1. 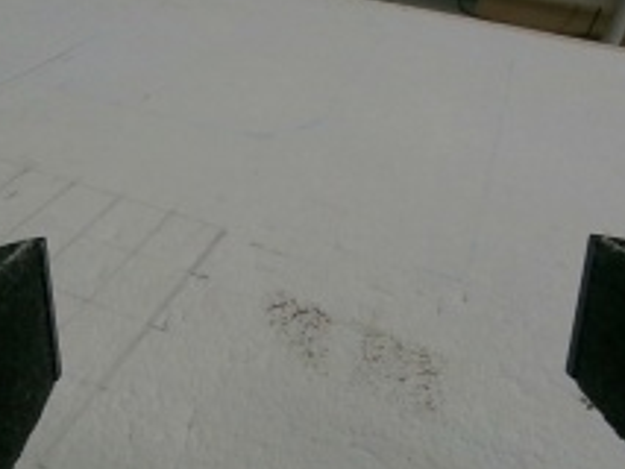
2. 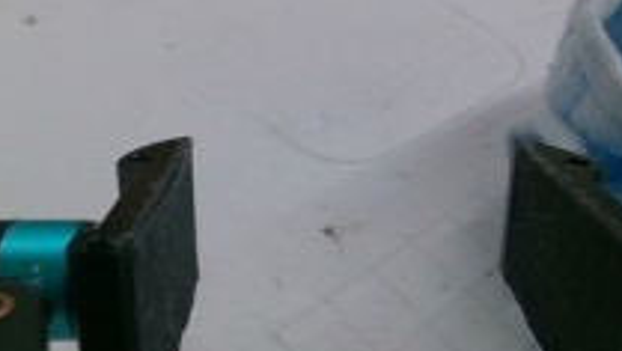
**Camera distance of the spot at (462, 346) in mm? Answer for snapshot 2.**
186 mm.

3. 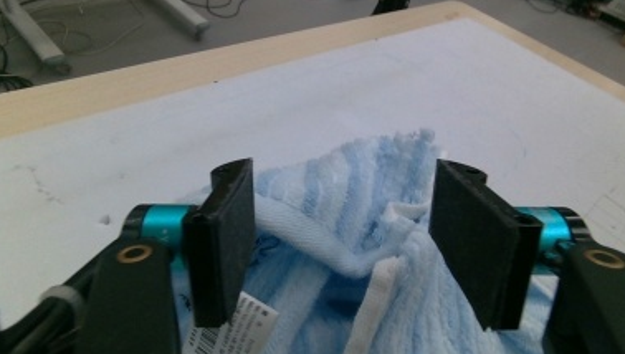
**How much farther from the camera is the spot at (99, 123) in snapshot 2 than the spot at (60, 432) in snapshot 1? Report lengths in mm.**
87 mm.

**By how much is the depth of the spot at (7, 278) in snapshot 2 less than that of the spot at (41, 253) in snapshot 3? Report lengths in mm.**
109 mm.

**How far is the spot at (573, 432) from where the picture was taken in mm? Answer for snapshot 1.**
156 mm.

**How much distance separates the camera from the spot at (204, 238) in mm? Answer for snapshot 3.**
70 mm.

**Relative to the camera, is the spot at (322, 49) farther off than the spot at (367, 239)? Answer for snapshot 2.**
Yep.

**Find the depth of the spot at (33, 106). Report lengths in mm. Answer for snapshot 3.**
260 mm.

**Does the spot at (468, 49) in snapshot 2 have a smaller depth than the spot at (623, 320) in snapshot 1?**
Nope.

